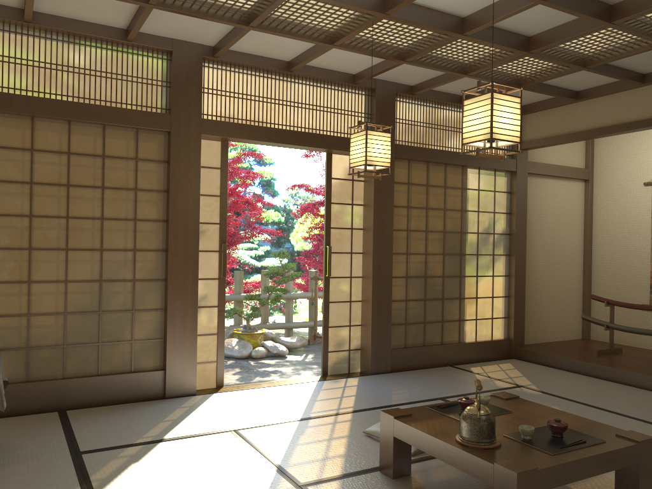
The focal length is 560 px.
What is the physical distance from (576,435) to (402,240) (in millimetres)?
3311

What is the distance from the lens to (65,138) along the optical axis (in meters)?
4.38

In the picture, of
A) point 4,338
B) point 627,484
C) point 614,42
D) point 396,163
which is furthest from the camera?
point 396,163

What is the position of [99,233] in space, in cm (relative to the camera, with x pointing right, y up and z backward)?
(-181, 8, -451)

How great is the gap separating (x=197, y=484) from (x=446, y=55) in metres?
3.86

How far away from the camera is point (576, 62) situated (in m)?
4.91

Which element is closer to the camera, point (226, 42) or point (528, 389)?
point (226, 42)

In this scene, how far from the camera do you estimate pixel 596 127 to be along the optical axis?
5.89m

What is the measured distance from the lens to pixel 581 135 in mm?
6000

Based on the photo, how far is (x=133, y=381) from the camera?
460cm

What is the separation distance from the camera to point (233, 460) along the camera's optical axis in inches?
133

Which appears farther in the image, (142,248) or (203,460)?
(142,248)

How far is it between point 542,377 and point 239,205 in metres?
4.95

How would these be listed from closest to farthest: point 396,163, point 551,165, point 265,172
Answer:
point 396,163
point 551,165
point 265,172

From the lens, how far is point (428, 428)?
2980 mm

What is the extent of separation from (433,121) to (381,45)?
1744mm

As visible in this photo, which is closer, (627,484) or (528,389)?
(627,484)

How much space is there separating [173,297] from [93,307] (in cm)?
62

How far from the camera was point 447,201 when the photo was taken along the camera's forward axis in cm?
631

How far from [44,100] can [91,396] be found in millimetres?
2307

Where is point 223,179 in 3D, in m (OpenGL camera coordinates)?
(-0.93, 0.59, -5.12)

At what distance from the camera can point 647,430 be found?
408 centimetres

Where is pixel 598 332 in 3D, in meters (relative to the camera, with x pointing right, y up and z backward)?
(3.53, -1.14, -7.33)
